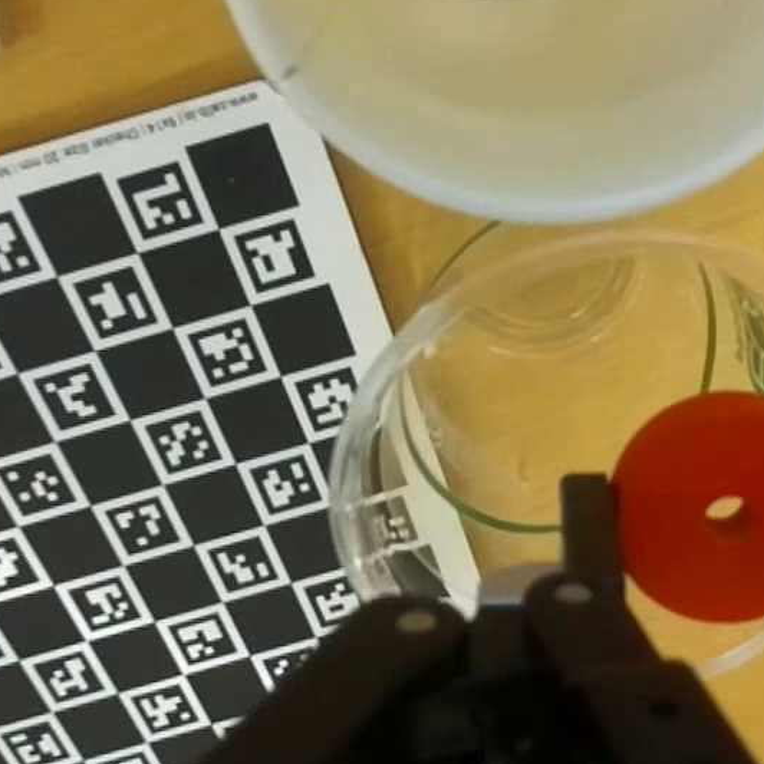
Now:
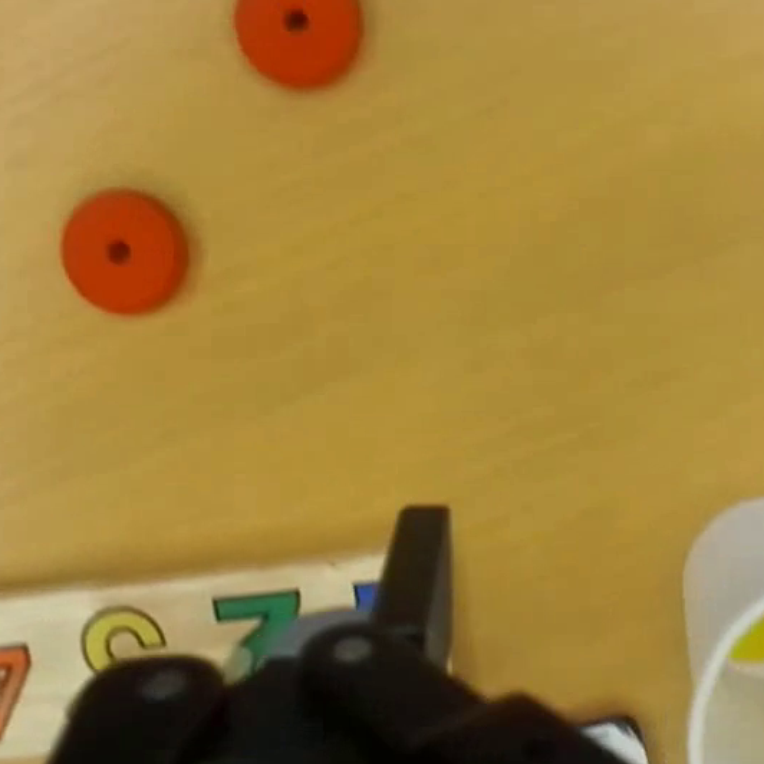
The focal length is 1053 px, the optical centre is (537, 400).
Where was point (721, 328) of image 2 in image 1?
out of view
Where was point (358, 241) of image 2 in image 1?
out of view
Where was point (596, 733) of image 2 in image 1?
[238, 101]
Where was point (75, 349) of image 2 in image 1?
out of view
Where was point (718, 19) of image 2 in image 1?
out of view
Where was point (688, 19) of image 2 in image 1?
out of view
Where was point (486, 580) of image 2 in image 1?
out of view
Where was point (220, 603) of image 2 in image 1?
out of view
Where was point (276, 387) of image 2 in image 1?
out of view
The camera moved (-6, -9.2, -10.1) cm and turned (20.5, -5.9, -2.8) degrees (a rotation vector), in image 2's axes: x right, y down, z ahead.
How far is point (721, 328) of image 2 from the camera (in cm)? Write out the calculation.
In image 1: out of view, so can't triangulate
Depth ≈ 33.5 cm
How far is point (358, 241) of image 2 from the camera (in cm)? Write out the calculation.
In image 1: out of view, so can't triangulate
Depth ≈ 33.0 cm
